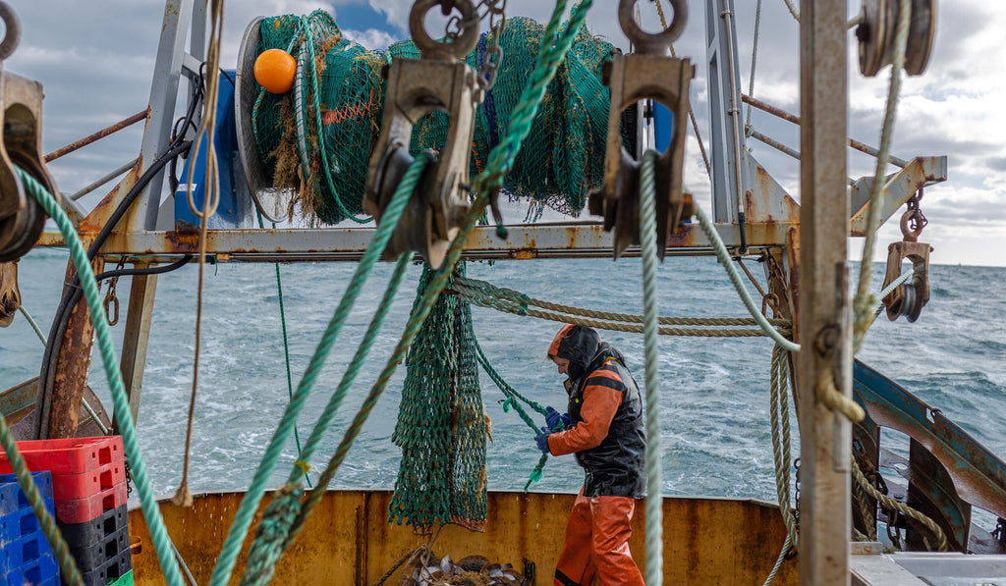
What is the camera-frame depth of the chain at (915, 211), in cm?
338.9
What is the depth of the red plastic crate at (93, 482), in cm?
247.3
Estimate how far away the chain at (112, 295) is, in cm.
363.7
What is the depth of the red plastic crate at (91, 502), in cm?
247.7
